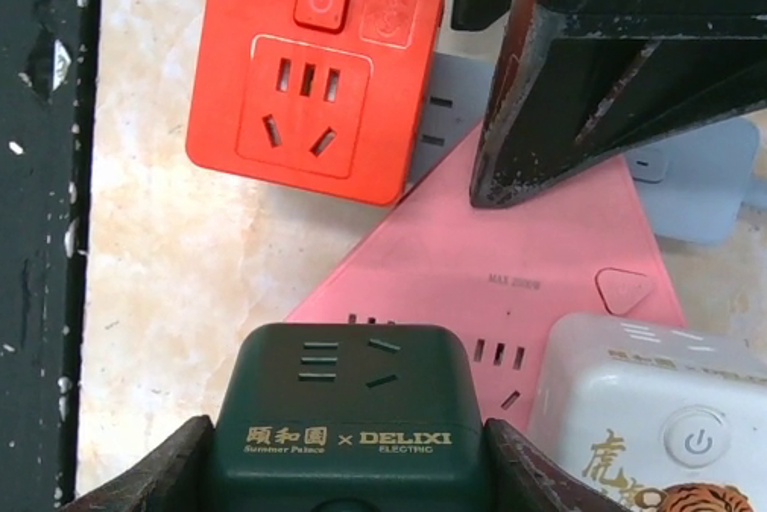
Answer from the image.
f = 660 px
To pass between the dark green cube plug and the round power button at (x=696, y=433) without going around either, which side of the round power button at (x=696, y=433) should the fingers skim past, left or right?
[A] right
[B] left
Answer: [B] left
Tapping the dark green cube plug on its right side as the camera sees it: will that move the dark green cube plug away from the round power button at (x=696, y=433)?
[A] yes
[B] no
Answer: [A] yes
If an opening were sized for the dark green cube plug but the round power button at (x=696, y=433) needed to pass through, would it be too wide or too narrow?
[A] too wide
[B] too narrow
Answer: [A] too wide
